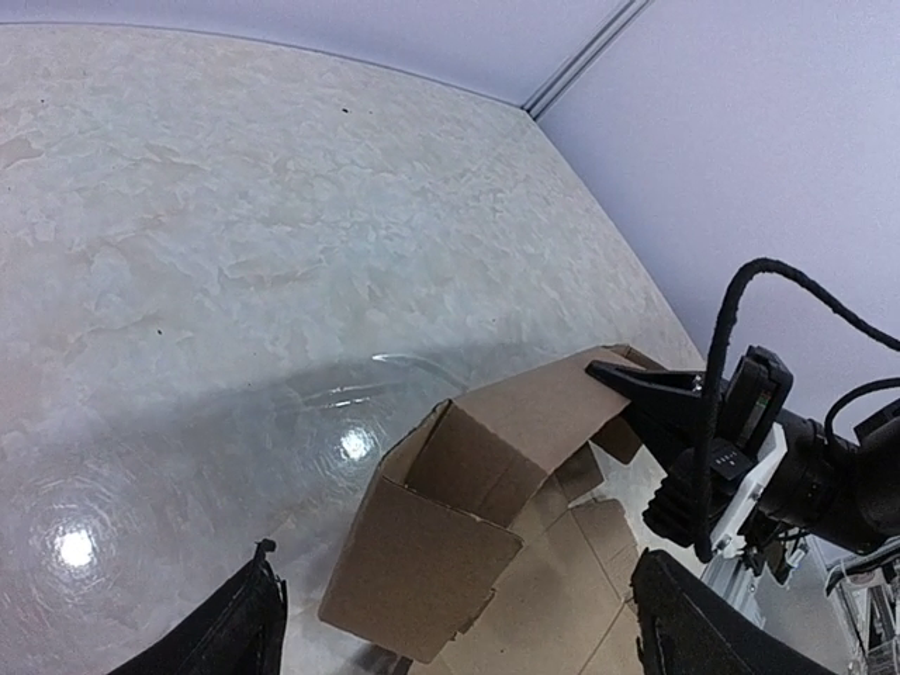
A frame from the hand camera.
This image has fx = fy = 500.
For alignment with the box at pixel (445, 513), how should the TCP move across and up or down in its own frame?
left by 0.3 cm, down by 2.8 cm

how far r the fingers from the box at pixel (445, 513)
roughly 5.6 cm

